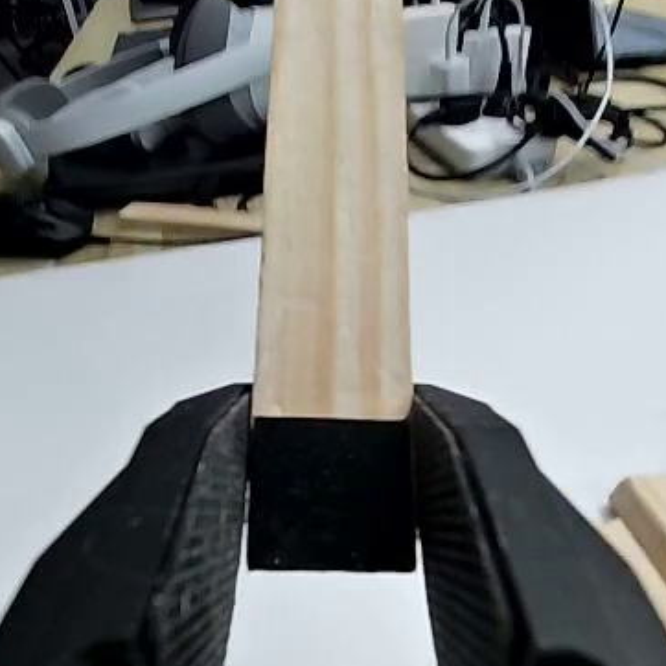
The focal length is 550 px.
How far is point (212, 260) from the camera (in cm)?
38.8
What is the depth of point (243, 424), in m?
0.09
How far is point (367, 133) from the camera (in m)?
0.12
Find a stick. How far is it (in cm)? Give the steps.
Position in the image: (333, 186)
Opposite edges: (262, 250), (407, 250)
Apparent size = 407 - 262 = 145 px
True size ≈ 2.8 cm
Distance from the camera = focal length × true size / apparent size = 550 × 2.8 / 145 = 10.6 cm
